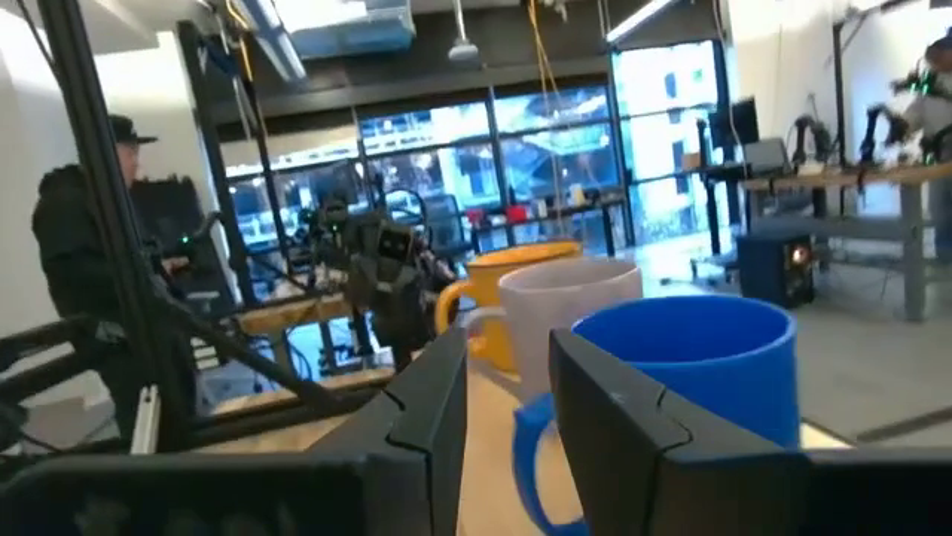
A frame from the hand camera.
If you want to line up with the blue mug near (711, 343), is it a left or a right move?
Right, as far as I can tell.

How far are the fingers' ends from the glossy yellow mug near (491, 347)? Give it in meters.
Close to 0.312m.

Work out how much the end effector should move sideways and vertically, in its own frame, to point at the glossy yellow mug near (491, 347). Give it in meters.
Shift 0.004m to the right and 0.156m down.

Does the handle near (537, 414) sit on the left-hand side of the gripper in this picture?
no

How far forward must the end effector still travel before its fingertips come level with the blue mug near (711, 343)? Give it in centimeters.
About 10.0cm along the axis.

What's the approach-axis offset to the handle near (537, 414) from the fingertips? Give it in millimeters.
About 43mm along the axis.

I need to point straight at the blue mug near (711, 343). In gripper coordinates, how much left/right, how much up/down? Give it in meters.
It's 0.098m to the right and 0.056m down in the gripper's frame.

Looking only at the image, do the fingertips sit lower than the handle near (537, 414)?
No.

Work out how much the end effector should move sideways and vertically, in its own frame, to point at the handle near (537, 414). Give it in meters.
To center the handle near (537, 414) on the tool axis, the gripper moves 0.011m to the right and 0.051m down.

